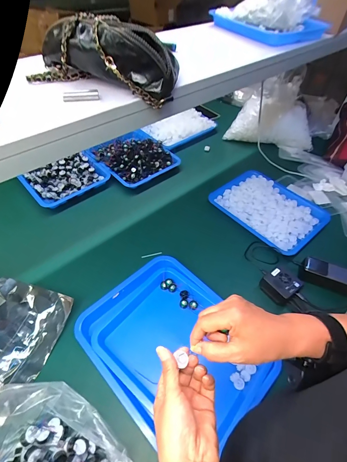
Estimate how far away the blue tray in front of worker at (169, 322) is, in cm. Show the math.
Endpoints: (86, 309), (221, 450)
True size ≈ 43.2 cm
Apparent size = √((221 - 86)² + (450 - 309)²) = 195 px
Focal length ≈ 250 px
Distance from the camera = focal length · true size / apparent size = 250 · 43.2 / 195 = 55.4 cm
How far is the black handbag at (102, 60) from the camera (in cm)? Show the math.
Endpoints: (43, 43), (179, 70)
True size ≈ 22.1 cm
Apparent size = √((179 - 43)² + (70 - 43)²) = 139 px
Distance from the camera = focal length · true size / apparent size = 250 · 22.1 / 139 = 39.7 cm
